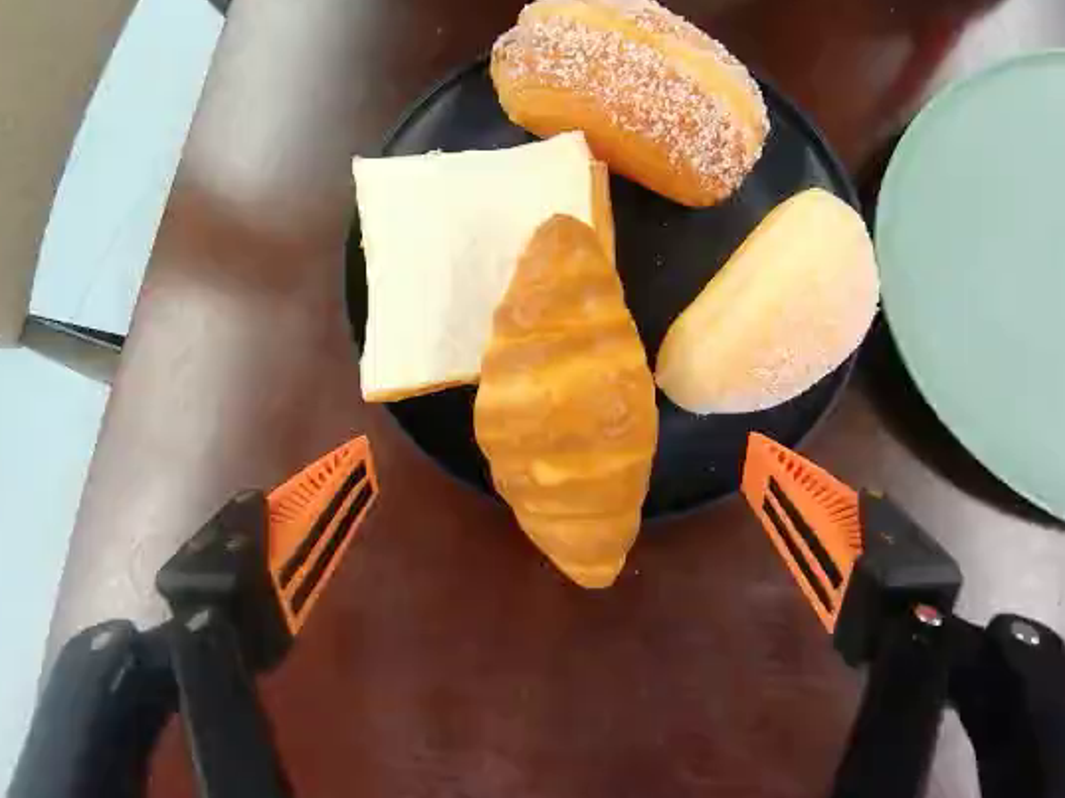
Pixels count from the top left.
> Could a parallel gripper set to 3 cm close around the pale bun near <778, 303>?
no
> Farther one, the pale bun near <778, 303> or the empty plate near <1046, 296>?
the empty plate
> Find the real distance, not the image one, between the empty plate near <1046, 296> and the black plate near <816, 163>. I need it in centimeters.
~13.3 cm
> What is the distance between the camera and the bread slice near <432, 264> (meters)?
~0.209 m
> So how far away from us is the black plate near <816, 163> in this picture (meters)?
~0.246 m
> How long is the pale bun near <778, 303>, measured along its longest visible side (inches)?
~4.1 in
